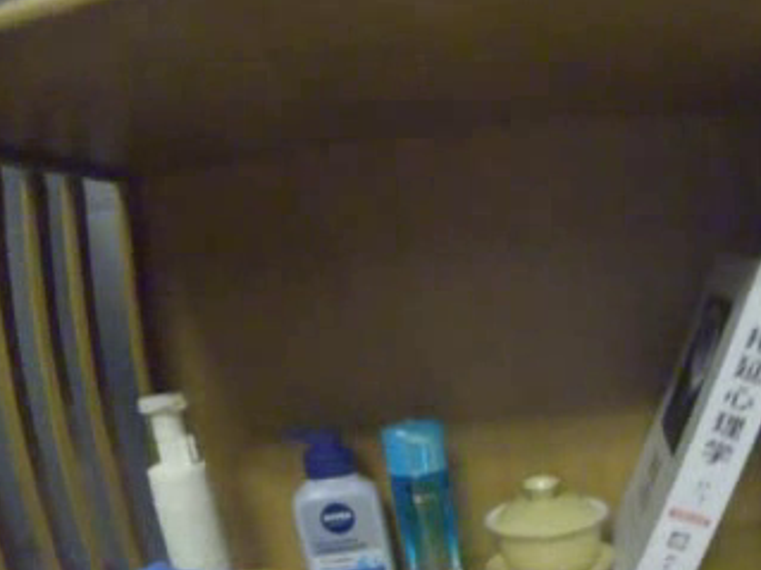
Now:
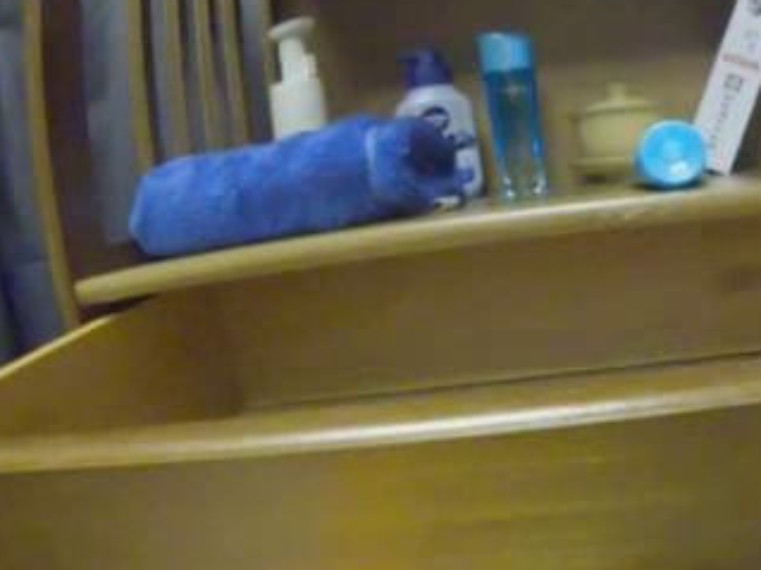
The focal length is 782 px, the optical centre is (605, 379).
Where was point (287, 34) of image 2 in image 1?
[162, 410]
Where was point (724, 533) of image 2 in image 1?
out of view
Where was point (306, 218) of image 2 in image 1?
out of view
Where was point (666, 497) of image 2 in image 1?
out of view
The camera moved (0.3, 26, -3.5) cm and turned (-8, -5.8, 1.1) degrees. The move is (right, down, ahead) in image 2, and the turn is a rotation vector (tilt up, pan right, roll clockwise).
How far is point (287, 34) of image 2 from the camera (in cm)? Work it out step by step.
Same point in image 1: (162, 410)
Lens distortion: too large to triangulate
Depth by eye ≈ 50.5 cm
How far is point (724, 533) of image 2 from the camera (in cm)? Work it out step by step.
Same point in image 1: out of view, so can't triangulate
Depth by eye ≈ 12.9 cm
